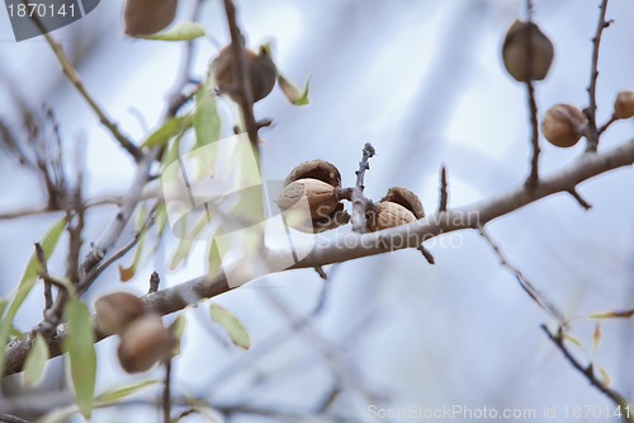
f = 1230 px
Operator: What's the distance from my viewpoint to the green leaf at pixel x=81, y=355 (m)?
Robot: The estimated depth of the green leaf at pixel x=81, y=355 from the camera is 0.582 metres.
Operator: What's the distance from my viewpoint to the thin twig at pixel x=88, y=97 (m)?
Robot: The estimated depth of the thin twig at pixel x=88, y=97 from the camera is 0.687 metres.
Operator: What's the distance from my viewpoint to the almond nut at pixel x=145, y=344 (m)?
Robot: The estimated depth of the almond nut at pixel x=145, y=344 from the camera is 0.571 metres.
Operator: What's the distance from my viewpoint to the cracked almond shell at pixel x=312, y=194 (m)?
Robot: The estimated depth of the cracked almond shell at pixel x=312, y=194 from the camera is 0.671 metres.
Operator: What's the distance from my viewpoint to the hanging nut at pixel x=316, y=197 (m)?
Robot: The estimated depth of the hanging nut at pixel x=316, y=197 from the camera is 0.672 metres.
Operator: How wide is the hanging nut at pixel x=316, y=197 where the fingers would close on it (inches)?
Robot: A gripper closing on the hanging nut at pixel x=316, y=197 needs an opening of about 1.3 inches.
